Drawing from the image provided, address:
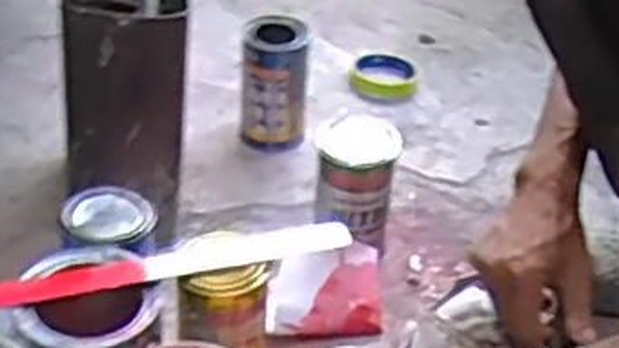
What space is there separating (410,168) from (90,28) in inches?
15.74

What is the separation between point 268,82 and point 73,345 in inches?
16.43

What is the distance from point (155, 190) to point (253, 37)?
0.659 ft

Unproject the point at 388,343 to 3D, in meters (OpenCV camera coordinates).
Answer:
(0.069, 0.147, 0.892)

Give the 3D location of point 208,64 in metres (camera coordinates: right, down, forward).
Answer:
(-0.119, -0.129, 1.216)

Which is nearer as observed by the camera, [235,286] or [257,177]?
[235,286]

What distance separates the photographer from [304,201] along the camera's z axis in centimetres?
103.6

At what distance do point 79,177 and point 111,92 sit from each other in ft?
0.301

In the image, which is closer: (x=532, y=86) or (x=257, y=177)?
(x=257, y=177)

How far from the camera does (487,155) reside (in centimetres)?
111.5

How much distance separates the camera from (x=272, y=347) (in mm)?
870

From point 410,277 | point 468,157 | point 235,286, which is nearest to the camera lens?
point 235,286

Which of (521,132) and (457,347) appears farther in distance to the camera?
(521,132)

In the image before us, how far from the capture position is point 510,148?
112.2cm

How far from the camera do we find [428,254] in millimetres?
1002

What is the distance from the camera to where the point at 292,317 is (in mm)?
876

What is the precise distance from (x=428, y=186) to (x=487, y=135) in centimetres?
12.2

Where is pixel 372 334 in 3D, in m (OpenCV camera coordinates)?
(0.055, 0.140, 0.898)

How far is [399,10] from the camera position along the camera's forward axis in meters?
1.394

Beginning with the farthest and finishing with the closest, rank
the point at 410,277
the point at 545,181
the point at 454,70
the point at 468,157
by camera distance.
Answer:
the point at 454,70 → the point at 468,157 → the point at 410,277 → the point at 545,181

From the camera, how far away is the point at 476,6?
1.404 m

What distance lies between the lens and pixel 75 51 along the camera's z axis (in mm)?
838

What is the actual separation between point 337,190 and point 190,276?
0.200m
